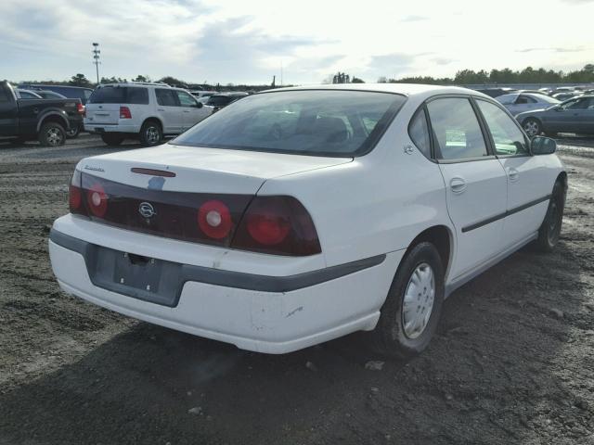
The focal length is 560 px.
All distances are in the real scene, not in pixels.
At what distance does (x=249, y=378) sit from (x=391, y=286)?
0.88 m

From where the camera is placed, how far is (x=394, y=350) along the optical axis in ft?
9.74

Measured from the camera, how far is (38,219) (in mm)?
6402

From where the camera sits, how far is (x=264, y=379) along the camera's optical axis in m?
2.91

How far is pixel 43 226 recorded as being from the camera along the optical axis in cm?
604

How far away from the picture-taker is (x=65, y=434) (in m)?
2.42

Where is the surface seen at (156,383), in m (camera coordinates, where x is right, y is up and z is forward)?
(-0.72, -0.83, 2.86)

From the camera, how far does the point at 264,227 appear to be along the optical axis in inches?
92.2

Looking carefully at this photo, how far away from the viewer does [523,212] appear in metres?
4.30

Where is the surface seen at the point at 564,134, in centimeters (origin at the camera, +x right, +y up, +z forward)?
(1023, 335, 2127)

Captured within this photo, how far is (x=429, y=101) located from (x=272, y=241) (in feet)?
5.35

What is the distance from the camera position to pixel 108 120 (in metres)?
15.0

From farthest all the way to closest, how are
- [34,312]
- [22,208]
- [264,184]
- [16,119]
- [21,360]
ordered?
[16,119], [22,208], [34,312], [21,360], [264,184]

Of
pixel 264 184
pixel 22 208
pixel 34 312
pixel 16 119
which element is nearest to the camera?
pixel 264 184

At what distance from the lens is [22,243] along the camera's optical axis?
17.5 feet

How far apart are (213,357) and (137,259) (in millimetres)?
835

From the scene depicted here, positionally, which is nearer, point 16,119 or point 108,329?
point 108,329

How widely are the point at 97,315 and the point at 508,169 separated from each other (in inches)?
118

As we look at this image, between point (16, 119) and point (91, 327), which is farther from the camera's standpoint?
point (16, 119)

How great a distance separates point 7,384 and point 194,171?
4.85 feet

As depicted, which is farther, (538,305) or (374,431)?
(538,305)

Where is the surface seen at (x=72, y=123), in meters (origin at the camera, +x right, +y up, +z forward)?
(-6.53, 2.88, 16.23)

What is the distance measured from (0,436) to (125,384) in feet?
1.97
